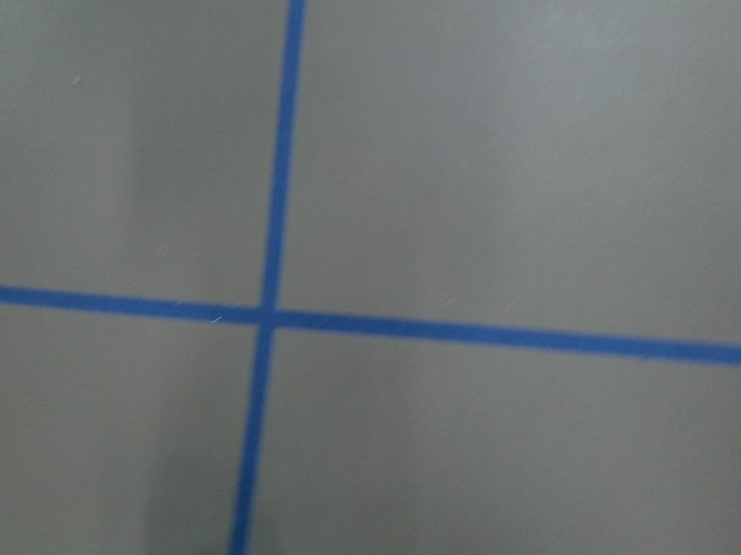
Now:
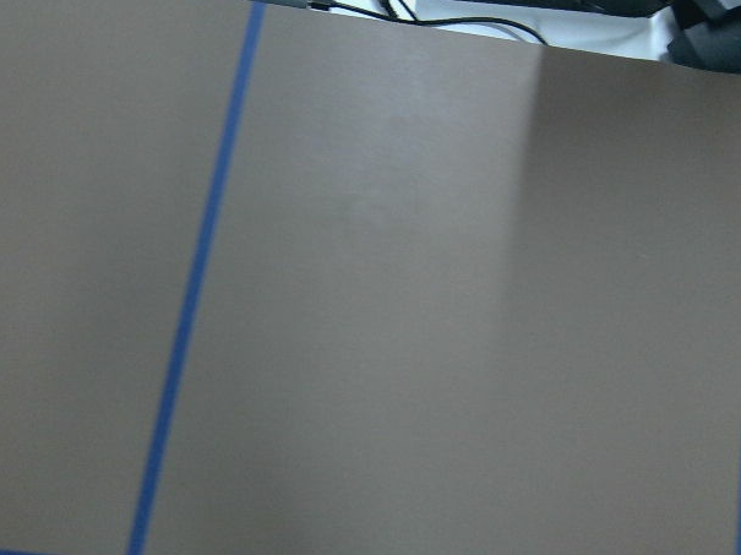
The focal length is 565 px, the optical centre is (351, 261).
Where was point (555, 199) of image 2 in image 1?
out of view
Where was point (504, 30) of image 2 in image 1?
out of view
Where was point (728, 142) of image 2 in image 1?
out of view
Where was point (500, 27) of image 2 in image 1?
out of view
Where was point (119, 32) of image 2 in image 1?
out of view
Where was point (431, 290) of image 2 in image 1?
out of view
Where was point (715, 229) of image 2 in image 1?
out of view
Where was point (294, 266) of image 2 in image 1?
out of view
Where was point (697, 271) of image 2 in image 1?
out of view
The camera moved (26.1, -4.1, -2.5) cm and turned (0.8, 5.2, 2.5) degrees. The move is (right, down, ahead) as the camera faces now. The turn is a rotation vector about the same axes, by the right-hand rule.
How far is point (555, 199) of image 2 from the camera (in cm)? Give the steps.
In image 1: out of view, so can't triangulate
Estimated depth ≈ 40.5 cm
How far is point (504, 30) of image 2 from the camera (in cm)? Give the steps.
In image 1: out of view, so can't triangulate
Estimated depth ≈ 49.9 cm
